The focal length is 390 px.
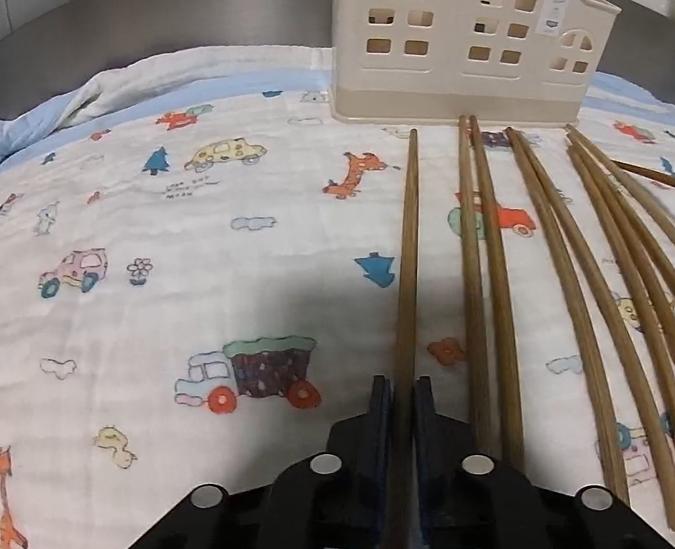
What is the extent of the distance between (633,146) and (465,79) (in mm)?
165

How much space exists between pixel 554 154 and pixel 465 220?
4.08 inches

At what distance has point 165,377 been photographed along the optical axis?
5.19 inches

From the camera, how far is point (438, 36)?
0.625ft

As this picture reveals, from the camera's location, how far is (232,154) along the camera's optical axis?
217 millimetres

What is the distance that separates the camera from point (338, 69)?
216mm

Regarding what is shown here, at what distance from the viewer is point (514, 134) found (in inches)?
8.77

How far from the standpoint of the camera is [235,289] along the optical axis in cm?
15.6

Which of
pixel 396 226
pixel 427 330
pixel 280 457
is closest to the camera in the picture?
pixel 280 457

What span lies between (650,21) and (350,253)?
0.447m

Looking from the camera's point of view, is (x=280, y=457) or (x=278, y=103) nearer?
(x=280, y=457)

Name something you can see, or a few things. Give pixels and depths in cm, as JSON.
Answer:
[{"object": "patterned cloth", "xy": [148, 274], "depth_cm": 16.3}, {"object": "cream house-shaped utensil holder", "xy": [462, 29], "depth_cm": 18.6}]

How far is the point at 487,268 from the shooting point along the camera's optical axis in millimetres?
159

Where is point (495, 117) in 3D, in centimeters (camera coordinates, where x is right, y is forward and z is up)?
(10.5, 23.5, 11.0)

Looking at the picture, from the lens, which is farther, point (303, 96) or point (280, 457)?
point (303, 96)

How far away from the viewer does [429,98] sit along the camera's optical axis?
22.4 cm

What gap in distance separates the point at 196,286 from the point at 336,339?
0.214 feet

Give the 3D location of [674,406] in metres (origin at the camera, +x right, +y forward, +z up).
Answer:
(0.134, 0.105, -0.053)
